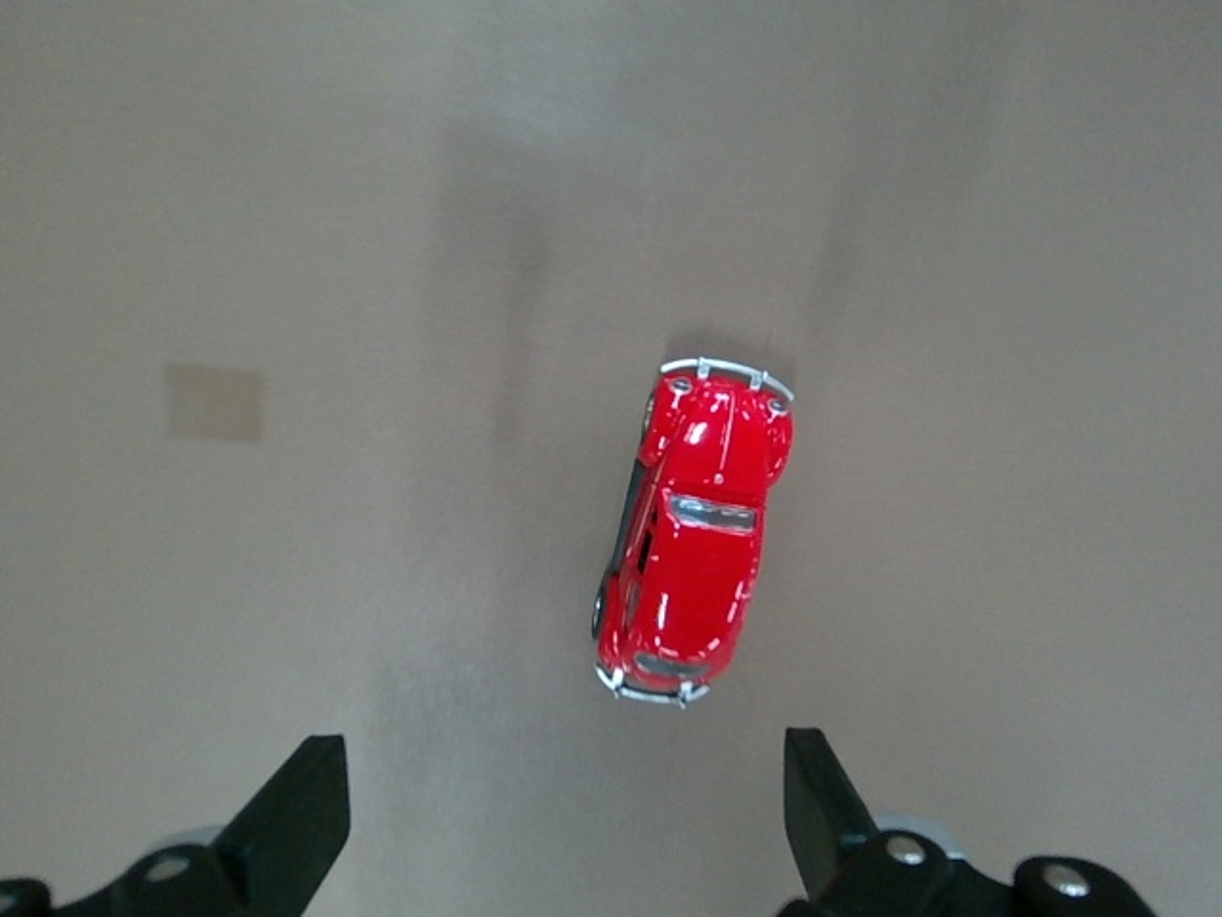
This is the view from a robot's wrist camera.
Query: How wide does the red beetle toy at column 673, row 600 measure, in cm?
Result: 4.6 centimetres
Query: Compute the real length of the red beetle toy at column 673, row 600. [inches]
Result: 4.6 inches
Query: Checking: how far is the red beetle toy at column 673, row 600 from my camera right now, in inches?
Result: 8.8 inches
